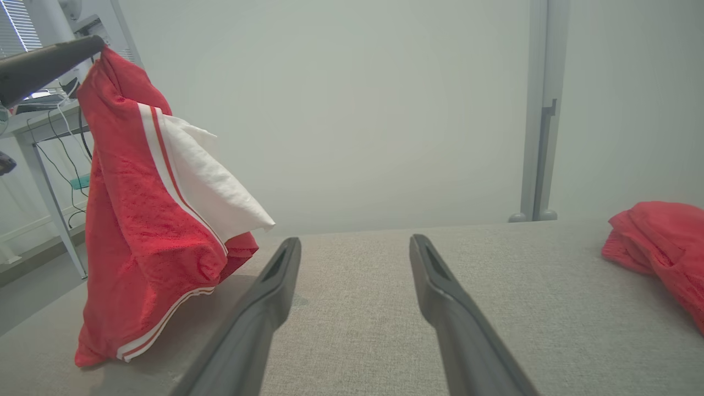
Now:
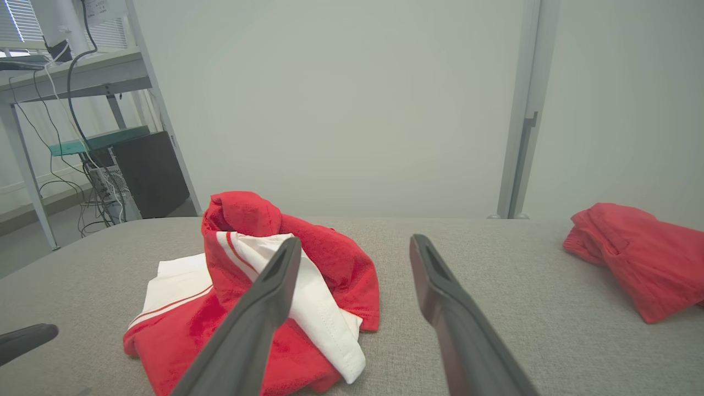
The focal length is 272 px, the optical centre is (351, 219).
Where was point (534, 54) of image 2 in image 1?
[546, 38]
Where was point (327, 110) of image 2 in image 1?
[330, 121]
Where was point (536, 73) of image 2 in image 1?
[550, 59]
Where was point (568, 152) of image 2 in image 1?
[595, 140]
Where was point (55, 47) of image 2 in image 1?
[67, 85]
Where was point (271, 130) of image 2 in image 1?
[276, 147]
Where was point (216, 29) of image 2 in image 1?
[213, 52]
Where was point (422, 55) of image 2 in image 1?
[424, 53]
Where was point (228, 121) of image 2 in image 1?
[233, 142]
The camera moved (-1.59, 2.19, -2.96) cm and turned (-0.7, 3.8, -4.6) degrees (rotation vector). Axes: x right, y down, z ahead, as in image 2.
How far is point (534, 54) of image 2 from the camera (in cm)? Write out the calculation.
Same point in image 1: (546, 38)
Lens distortion: too large to triangulate
Depth ≈ 57.1 cm
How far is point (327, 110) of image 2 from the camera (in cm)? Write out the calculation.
Same point in image 1: (330, 121)
Lens distortion: small
With the camera's turn undone = (330, 121) rotated by (0.7, -3.8, 4.6) degrees = (320, 114)
Parallax in x = 320 - 327 = -7 px, too small to triangulate
Depth ≈ 71.2 cm
